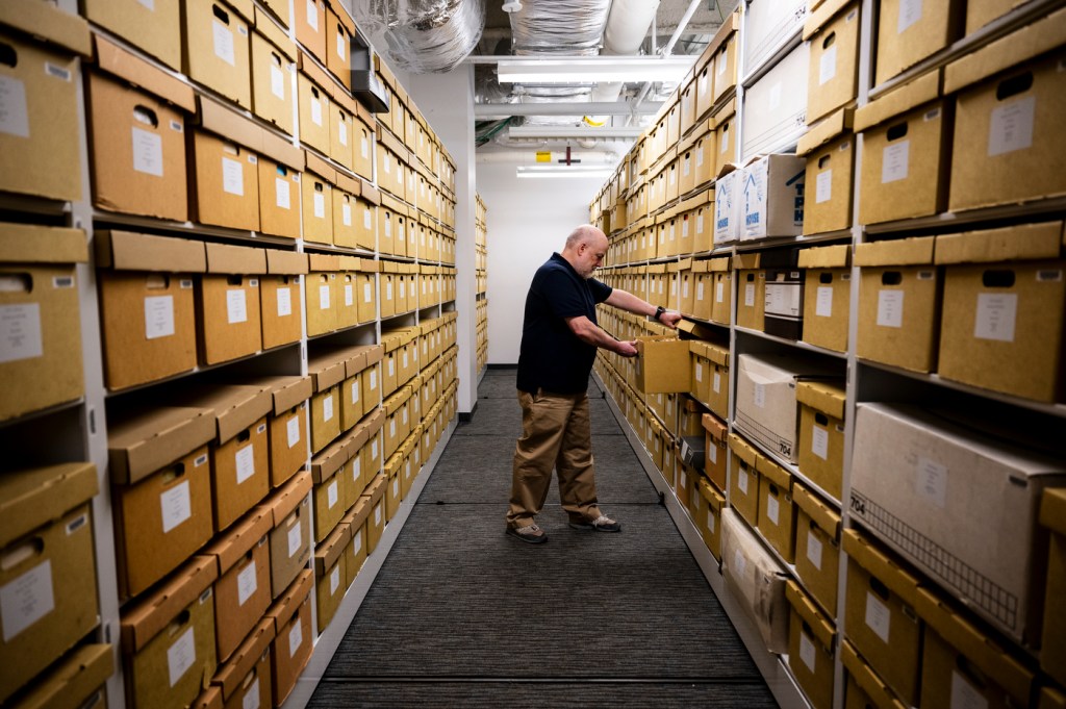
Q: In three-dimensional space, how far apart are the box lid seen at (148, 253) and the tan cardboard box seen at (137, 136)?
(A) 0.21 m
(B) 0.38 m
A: (A) 0.21 m
